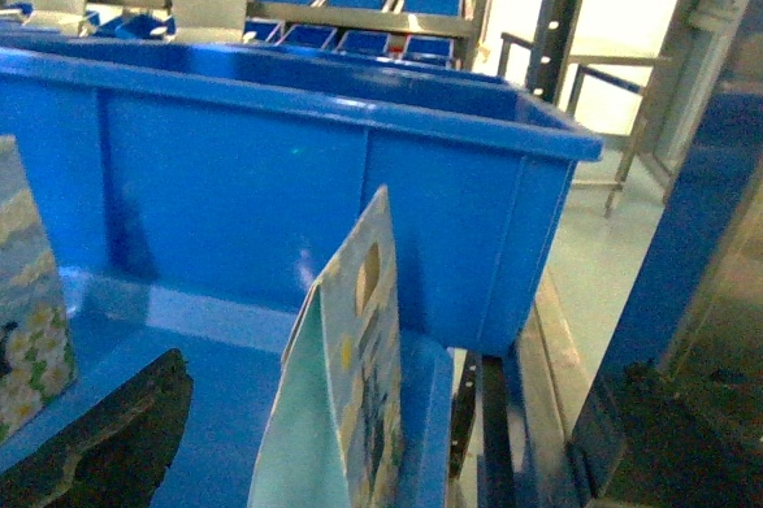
To reach the large blue bin at <276, 129>, does the bag at <1, 352> need to go left or right, judging by the image? -> right
To get the bag at <1, 352> to the large blue bin at <276, 129>, which way does it have to go in the frame: down or up? -> up
do the fingertips overshoot the large blue bin at <276, 129> when the gripper goes 24 inches forward? Reply YES or NO. -> YES
If the gripper moves 3 inches forward, will its fingertips overshoot the bag at <1, 352>? Reply YES or NO. -> NO
